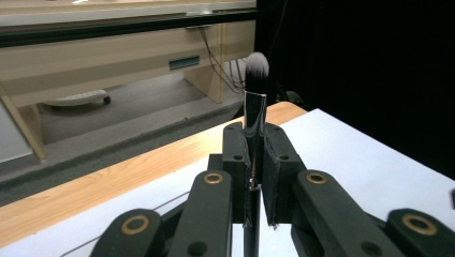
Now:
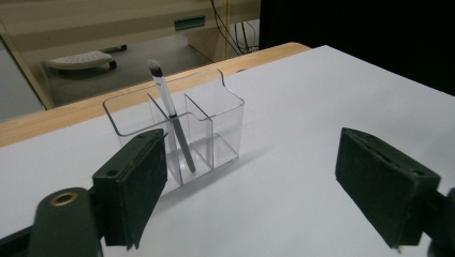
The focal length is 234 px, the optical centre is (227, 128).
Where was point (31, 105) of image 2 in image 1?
[17, 148]
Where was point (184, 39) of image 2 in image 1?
[179, 74]
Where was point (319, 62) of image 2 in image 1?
[310, 133]
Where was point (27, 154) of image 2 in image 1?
out of view
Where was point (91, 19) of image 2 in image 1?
[85, 63]
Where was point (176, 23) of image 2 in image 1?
[171, 62]
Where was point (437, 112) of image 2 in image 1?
[437, 205]
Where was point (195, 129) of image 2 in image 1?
out of view
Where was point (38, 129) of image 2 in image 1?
out of view
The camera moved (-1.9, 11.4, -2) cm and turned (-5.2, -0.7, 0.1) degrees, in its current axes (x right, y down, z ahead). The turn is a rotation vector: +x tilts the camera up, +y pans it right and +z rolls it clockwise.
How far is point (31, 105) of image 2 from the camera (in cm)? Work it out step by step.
Same point in image 1: (17, 148)
Lens distortion: small
Corrected for the turn = (17, 148) rotated by (5.2, 0.7, -0.1) degrees = (23, 127)
Parallax in y = 127 - 105 = 22 px
Pixels from centre = 127 - 128 = -1 px
Depth = (focal length * move down - pixels from centre * move ahead) / parallax = (234 * 11.4 - (-1) * (-2)) / 22 = (2667.6 - 2) / 22 = 2665.6 / 22 = 121.2 cm
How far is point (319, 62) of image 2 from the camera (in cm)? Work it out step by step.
Same point in image 1: (310, 133)
Lens distortion: small
Corrected for the turn = (310, 133) rotated by (5.2, 0.7, -0.1) degrees = (313, 112)
Parallax in y = 112 - 62 = 50 px
Pixels from centre = 112 - 128 = -16 px
Depth = (focal length * move down - pixels from centre * move ahead) / parallax = (234 * 11.4 - (-16) * (-2)) / 50 = (2667.6 - 32) / 50 = 2635.6 / 50 = 52.7 cm
